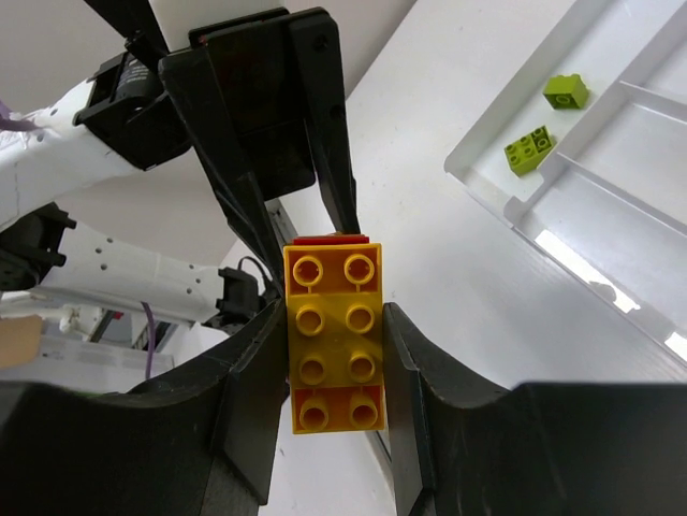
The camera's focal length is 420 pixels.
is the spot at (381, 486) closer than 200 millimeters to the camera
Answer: nope
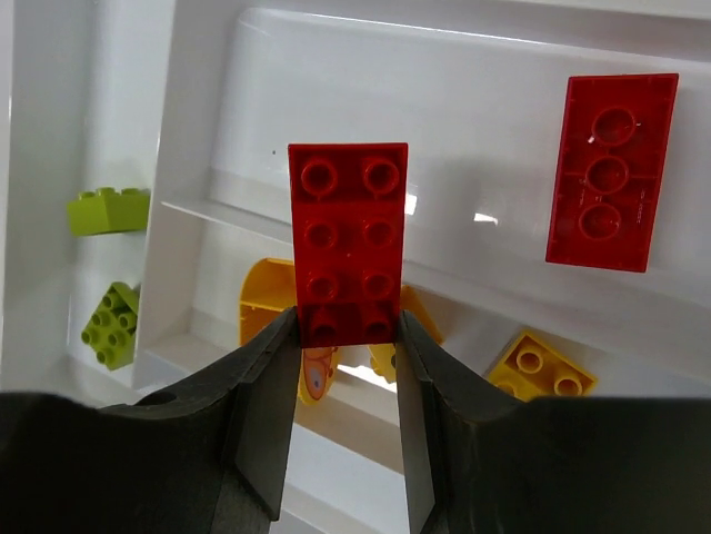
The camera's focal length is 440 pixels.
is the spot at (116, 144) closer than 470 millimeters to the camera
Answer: yep
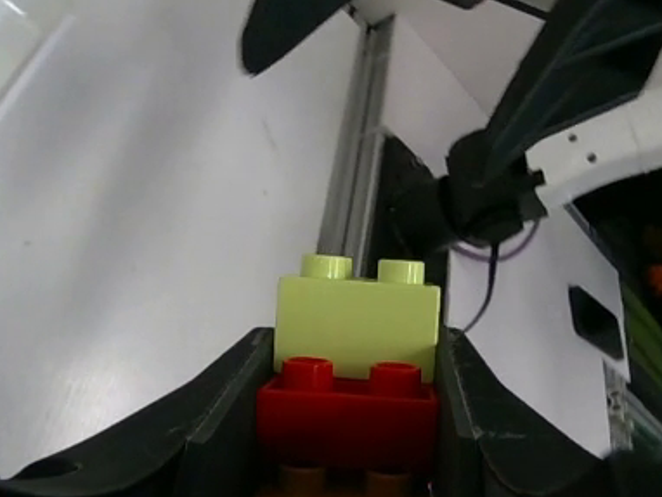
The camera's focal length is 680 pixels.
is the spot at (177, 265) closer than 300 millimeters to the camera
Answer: nope
